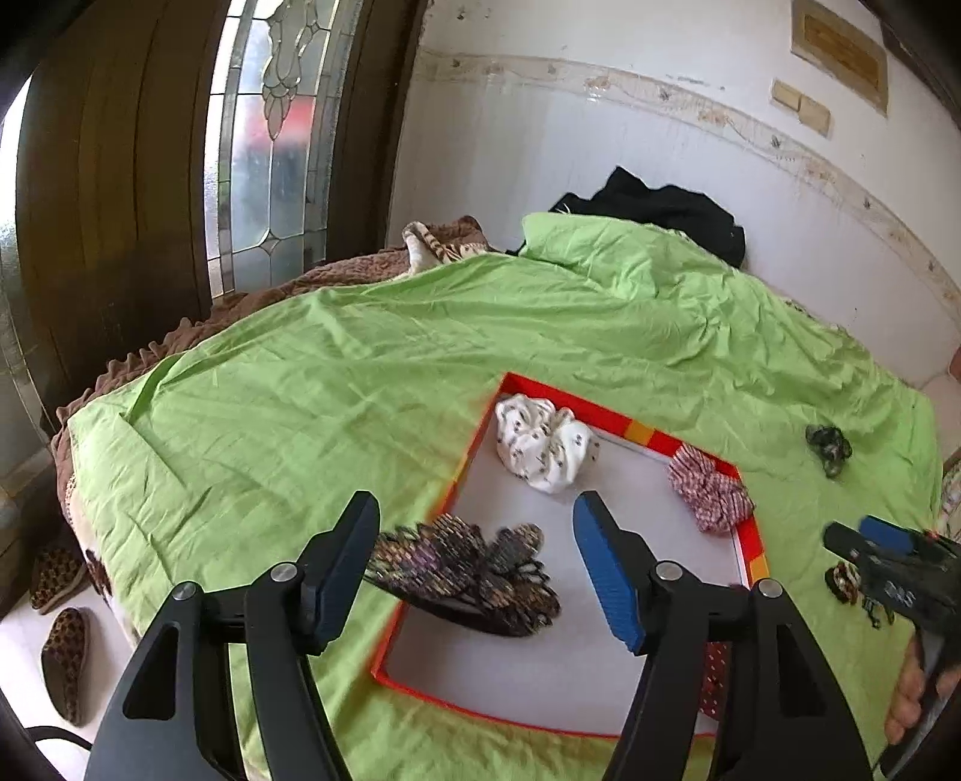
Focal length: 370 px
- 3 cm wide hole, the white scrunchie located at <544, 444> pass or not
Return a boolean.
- false
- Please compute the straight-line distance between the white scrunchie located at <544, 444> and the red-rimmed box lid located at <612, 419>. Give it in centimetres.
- roughly 11.3 cm
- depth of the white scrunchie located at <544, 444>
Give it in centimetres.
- roughly 24.7 cm
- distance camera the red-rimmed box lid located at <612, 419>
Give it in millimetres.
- roughly 326 mm
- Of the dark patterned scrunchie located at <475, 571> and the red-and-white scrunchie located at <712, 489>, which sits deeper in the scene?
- the red-and-white scrunchie
